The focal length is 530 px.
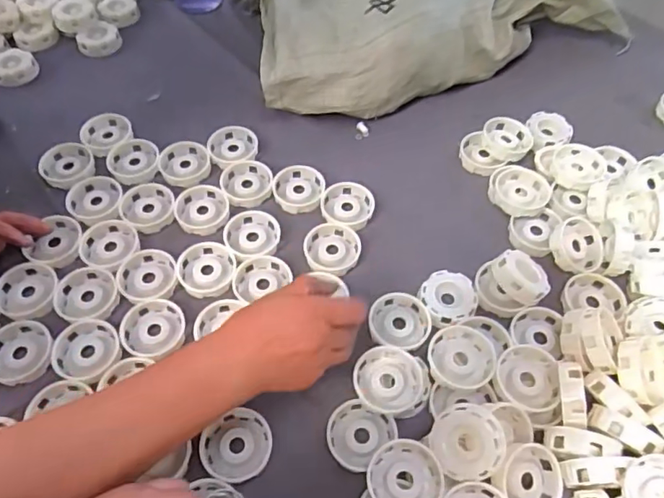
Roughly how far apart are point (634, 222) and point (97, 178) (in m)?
0.626

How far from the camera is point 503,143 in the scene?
658 mm

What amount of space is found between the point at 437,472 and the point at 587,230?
0.320m

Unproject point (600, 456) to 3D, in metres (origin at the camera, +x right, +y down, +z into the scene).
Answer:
(0.216, 0.167, 0.429)

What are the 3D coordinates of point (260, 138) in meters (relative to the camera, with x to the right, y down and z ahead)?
(-0.092, -0.141, 0.682)

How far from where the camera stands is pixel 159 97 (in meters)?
0.725

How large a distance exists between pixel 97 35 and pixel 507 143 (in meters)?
0.592

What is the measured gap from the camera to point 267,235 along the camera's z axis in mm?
599

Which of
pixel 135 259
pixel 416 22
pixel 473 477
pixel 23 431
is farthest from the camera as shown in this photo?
pixel 416 22

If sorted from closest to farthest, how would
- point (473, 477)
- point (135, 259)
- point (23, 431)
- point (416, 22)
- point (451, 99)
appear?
point (23, 431)
point (473, 477)
point (135, 259)
point (416, 22)
point (451, 99)

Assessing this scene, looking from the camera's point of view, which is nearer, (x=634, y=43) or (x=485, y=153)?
(x=485, y=153)

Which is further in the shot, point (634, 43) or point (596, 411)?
point (634, 43)

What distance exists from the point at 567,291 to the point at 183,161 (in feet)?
1.543

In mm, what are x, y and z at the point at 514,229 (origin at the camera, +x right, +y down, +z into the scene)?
(211, -23, 612)

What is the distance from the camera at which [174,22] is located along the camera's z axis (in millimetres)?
826

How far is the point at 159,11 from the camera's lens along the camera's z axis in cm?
83.3

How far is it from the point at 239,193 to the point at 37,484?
374 millimetres

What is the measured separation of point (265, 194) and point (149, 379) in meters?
0.291

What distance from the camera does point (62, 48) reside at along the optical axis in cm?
76.8

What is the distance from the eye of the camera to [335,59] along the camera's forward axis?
64.6 centimetres

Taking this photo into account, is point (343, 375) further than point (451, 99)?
No

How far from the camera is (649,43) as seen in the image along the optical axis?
79.6 centimetres

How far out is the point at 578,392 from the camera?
0.457 metres
